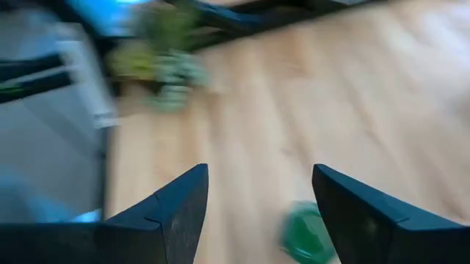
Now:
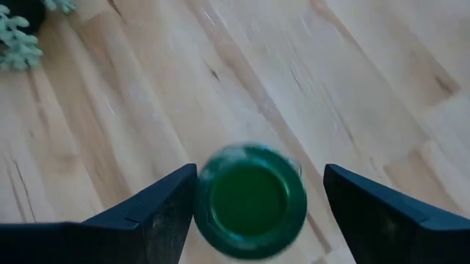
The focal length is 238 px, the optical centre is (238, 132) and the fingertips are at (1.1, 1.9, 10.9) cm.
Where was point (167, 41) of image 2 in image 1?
[259, 123]
